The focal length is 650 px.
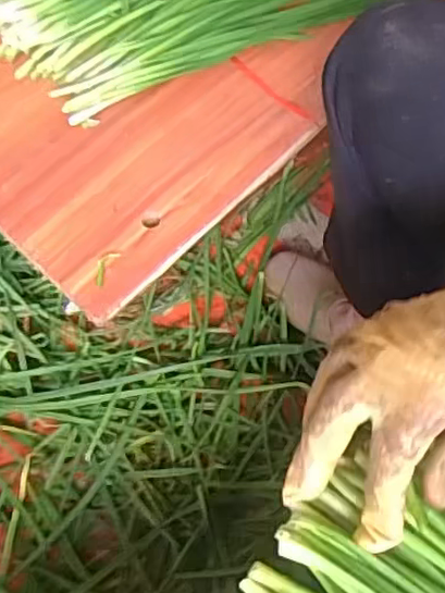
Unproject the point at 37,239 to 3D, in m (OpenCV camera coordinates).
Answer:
(-0.142, -0.046, 0.541)

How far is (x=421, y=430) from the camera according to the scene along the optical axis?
0.900ft

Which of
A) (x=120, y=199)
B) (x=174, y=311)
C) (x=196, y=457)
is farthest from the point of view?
(x=174, y=311)

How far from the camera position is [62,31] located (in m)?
0.553

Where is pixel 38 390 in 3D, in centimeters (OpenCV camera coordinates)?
(-20.1, 10.3, 78.8)

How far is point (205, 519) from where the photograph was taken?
70.8cm

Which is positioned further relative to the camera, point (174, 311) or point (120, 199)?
point (174, 311)

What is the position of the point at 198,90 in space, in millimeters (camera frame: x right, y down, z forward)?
(-19, -180, 569)

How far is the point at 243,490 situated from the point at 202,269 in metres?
0.267

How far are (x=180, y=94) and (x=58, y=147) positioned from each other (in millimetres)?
111

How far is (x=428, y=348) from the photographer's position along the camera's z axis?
11.07 inches

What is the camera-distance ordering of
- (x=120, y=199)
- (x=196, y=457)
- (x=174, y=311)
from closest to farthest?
(x=120, y=199)
(x=196, y=457)
(x=174, y=311)

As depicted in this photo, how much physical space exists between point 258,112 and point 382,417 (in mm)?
349

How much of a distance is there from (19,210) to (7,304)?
0.270 metres

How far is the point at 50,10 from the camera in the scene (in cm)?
53.9

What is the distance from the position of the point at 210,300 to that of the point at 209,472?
0.205 meters

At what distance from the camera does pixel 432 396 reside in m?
0.274

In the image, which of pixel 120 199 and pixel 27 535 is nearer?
pixel 120 199

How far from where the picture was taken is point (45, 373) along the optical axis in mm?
789

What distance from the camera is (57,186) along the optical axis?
55.4 cm

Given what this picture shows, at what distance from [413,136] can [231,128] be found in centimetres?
19.9

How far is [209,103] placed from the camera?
0.565 m
